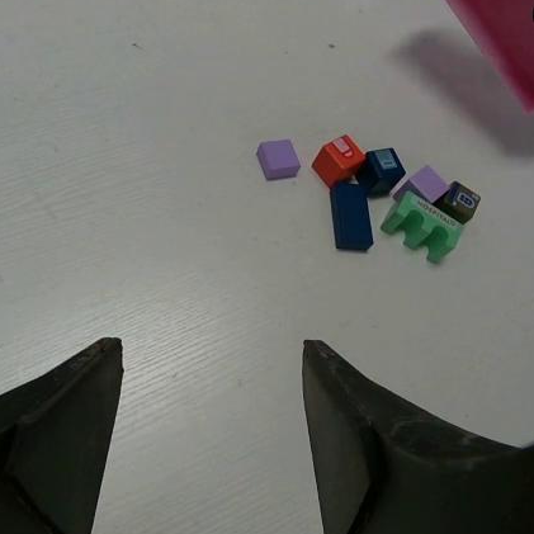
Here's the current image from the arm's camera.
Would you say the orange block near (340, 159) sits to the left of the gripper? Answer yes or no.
no
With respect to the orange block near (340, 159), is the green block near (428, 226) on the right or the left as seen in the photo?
right
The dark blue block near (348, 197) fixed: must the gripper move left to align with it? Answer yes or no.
no
